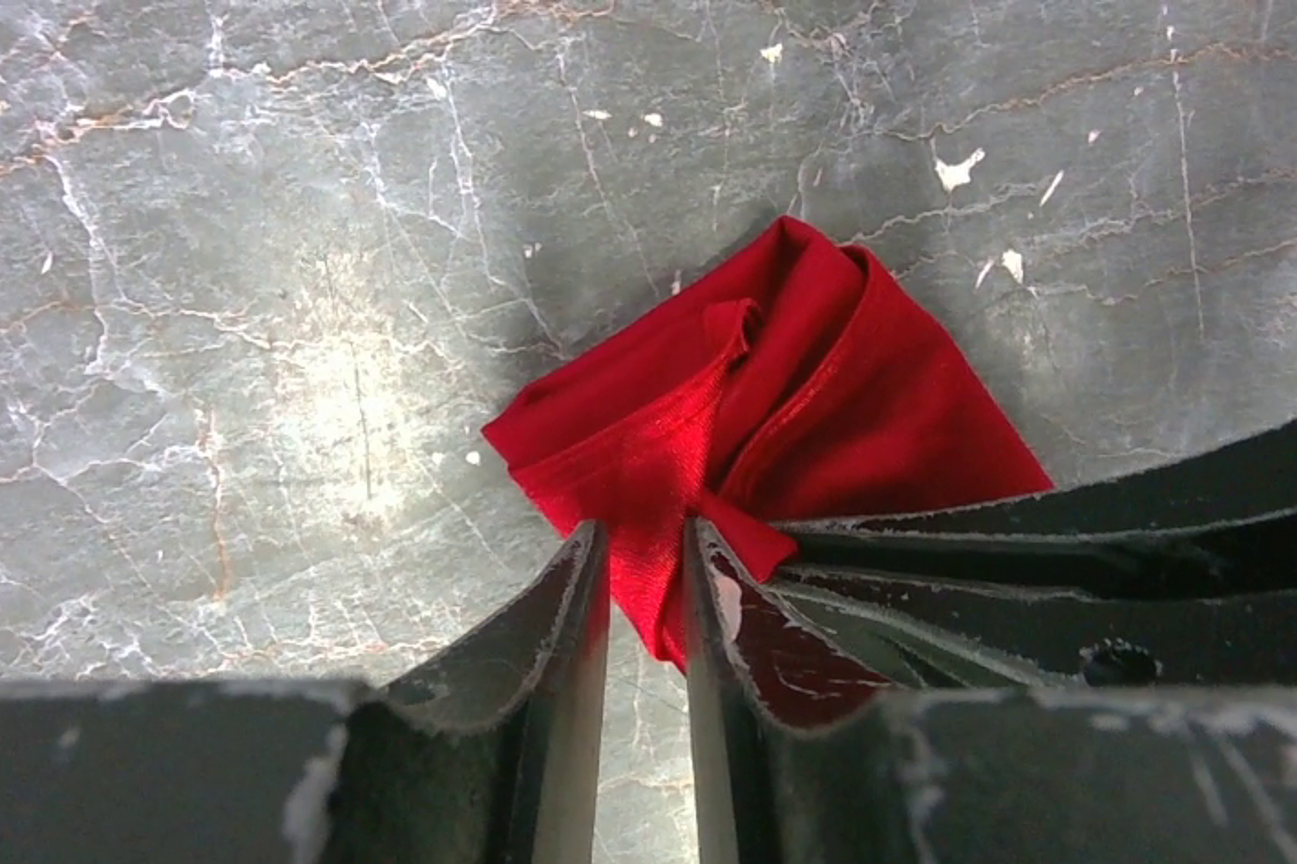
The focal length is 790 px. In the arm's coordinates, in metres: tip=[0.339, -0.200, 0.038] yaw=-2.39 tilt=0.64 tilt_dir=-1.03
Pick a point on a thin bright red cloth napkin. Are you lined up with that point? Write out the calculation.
Thin bright red cloth napkin: at (784, 402)
Where the gripper would land if lowered straight down: (638, 527)
Gap right in the picture ≈ 0.030 m
Gap up in the picture ≈ 0.022 m
Picture right, in the arm's axes = (cos(yaw), sin(yaw)) = (cos(-2.39), sin(-2.39)) = (-0.731, -0.683)
Picture up, in the arm's axes = (-sin(yaw), cos(yaw)) = (0.683, -0.731)
Move = gap right × picture right + gap up × picture up = 0.030 × (-0.731, -0.683) + 0.022 × (0.683, -0.731) = (-0.007, -0.037) m
New position = tip + move = (0.339, -0.200) + (-0.007, -0.037) = (0.332, -0.237) m
Length of the move = √((-0.007)² + (-0.037)²) = 0.038 m
Lined up (within 0.02 m)? 0.038 ≥ 0.02, so no
